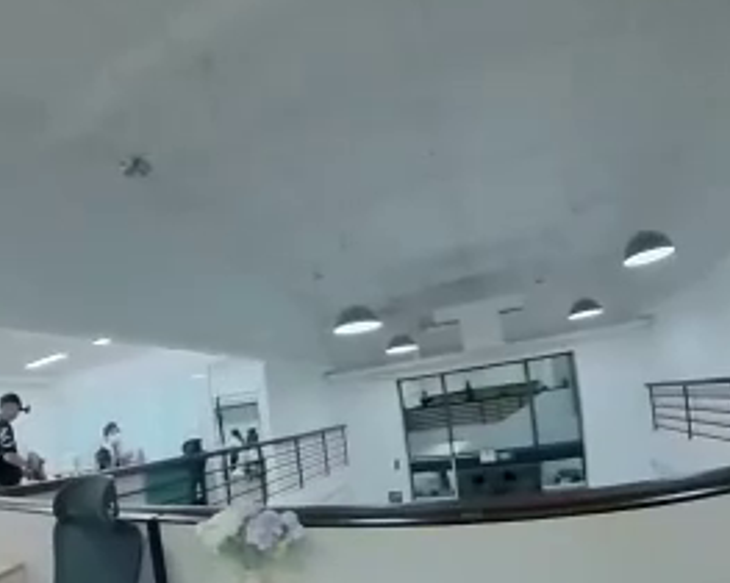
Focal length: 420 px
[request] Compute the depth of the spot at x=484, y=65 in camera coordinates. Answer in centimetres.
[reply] About 325.5 cm from the camera.
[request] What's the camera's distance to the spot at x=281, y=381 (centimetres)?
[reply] 616.7 cm, roughly.
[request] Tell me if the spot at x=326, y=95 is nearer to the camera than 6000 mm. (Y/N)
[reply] Y.
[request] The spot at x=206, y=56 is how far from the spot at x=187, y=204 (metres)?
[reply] Around 1.610 m, point to point.
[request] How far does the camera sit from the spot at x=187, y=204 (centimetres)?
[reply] 380.1 cm from the camera.
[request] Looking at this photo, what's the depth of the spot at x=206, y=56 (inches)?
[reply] Roughly 99.7 in.
